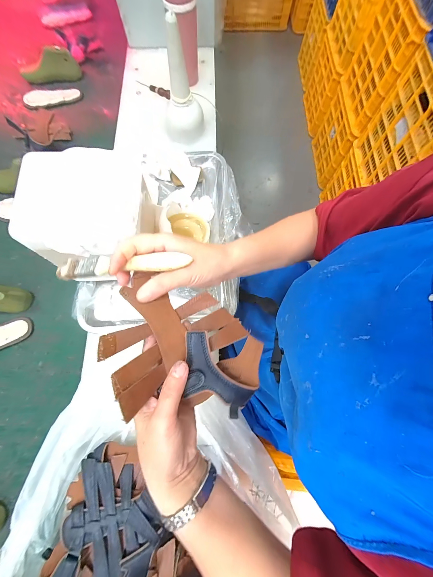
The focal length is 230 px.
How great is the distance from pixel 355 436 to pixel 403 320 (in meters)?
0.09

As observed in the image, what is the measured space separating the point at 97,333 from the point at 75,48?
0.85 meters

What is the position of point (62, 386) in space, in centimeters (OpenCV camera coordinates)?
(-29.1, 18.5, 42.8)

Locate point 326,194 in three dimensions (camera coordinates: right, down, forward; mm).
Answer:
(637, -542, 1310)

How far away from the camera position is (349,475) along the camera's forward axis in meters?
0.16

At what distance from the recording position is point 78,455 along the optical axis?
346 millimetres

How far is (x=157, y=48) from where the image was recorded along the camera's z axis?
2.049 feet

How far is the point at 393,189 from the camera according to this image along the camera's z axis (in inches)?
8.62

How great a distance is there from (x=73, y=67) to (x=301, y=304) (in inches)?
35.33

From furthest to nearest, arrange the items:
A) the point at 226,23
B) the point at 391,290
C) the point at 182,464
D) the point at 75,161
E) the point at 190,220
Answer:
the point at 226,23, the point at 190,220, the point at 75,161, the point at 182,464, the point at 391,290

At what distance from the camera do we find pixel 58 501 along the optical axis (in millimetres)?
325

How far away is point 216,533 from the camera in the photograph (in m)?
0.20

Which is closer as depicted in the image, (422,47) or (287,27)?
(422,47)

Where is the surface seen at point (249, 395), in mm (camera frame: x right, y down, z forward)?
(35, 115, 243)

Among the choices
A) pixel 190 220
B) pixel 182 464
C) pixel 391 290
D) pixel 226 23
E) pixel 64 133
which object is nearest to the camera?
pixel 391 290

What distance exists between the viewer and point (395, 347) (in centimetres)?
15.7

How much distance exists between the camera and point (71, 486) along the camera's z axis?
0.34m

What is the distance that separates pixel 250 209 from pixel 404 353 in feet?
4.30

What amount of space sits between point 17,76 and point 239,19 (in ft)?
6.66

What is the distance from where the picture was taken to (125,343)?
0.698ft

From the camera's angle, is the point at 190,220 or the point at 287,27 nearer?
the point at 190,220

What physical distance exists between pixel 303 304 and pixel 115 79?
868 millimetres

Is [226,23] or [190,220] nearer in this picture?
[190,220]
